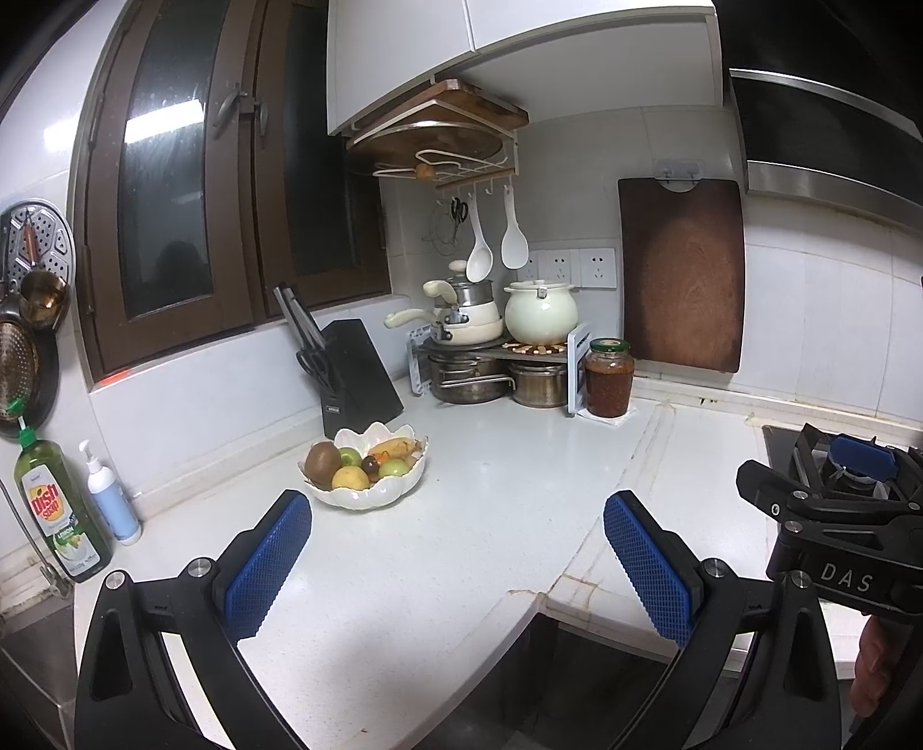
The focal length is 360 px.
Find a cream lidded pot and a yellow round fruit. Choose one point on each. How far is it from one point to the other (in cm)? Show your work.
Cream lidded pot: at (541, 312), depth ~ 68.2 cm
Yellow round fruit: at (349, 477), depth ~ 45.6 cm
Difference in the image plane ~ 41.6 cm
Depth difference = 68.2 - 45.6 = 22.6 cm
Total distance = sqrt(difference in the image plane**2 + depth difference**2) = sqrt(41.6**2 + 22.6**2) = 47.3 cm
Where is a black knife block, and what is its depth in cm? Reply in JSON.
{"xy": [358, 375], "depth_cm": 66.8}
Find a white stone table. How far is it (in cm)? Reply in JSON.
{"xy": [491, 491], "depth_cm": 49.6}
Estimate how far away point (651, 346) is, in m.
0.670
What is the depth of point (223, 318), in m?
0.554
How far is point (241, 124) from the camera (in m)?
0.490
